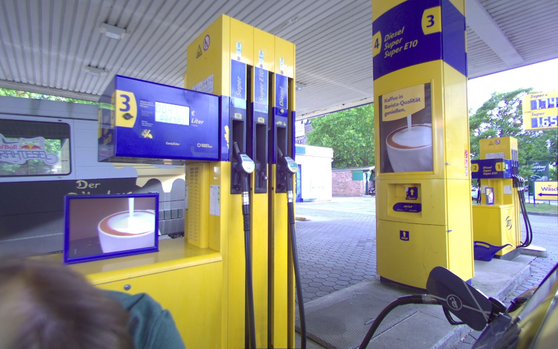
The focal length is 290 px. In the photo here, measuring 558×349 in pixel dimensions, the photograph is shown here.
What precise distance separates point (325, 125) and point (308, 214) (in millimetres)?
28288

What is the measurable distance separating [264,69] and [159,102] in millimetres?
605

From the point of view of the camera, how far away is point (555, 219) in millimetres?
13631

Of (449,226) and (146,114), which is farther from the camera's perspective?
(449,226)

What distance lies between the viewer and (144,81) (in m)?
1.21

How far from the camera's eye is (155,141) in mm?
1214

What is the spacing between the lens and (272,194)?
10571 mm

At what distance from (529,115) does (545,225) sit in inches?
340

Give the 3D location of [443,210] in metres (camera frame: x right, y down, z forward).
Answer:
(9.87, 2.21, 16.92)

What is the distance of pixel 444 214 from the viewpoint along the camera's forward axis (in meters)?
14.6

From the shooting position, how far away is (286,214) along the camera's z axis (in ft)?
36.1

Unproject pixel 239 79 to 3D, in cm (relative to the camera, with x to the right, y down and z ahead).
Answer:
(-21, -52, 171)

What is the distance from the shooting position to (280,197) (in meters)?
10.8

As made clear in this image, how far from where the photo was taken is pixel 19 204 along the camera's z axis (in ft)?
13.0

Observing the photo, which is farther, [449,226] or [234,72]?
[449,226]

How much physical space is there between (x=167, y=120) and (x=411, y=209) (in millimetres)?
18828

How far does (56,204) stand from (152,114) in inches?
160

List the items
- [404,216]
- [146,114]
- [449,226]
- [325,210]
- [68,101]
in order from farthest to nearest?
[325,210]
[404,216]
[449,226]
[68,101]
[146,114]

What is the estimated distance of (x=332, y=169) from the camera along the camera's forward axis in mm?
25711

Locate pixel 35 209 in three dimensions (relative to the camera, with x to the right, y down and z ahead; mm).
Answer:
(-3389, 521, 4074)

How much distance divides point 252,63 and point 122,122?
0.67 meters

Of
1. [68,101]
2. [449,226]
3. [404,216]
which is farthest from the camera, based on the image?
[404,216]
